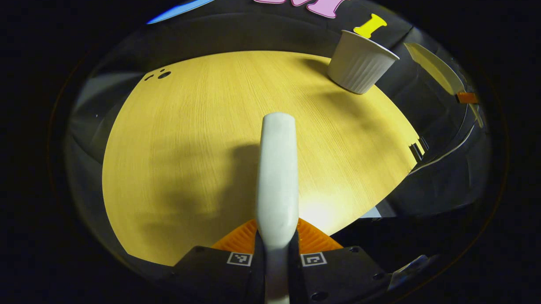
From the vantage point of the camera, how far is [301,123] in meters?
0.278

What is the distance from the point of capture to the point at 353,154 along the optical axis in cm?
26.0

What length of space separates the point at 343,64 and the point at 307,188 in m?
0.441

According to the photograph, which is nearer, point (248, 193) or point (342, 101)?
point (248, 193)

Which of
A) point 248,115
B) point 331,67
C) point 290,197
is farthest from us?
point 331,67

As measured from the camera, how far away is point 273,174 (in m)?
0.115

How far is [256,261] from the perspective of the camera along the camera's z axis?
6.4 centimetres

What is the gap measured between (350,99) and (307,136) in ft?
0.889

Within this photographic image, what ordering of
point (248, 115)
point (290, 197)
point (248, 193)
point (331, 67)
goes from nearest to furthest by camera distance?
point (290, 197) → point (248, 193) → point (248, 115) → point (331, 67)

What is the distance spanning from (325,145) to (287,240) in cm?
21.4

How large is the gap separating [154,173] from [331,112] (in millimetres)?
403

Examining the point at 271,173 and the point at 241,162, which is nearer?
the point at 271,173

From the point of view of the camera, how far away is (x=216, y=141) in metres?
0.229

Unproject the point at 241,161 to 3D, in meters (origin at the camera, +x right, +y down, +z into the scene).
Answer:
(-0.046, 0.017, 0.219)

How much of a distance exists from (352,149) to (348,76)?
0.982ft

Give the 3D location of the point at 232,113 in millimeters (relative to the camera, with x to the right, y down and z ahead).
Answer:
(-76, -88, 266)

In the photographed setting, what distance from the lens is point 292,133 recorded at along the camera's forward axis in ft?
0.457

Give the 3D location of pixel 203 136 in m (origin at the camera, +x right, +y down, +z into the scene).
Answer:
(-0.120, -0.033, 0.230)

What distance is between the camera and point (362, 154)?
0.868 ft

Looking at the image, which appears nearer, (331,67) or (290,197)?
(290,197)

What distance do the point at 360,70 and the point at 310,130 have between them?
12.36 inches

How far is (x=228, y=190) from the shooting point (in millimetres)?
193

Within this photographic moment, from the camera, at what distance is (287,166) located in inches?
4.68
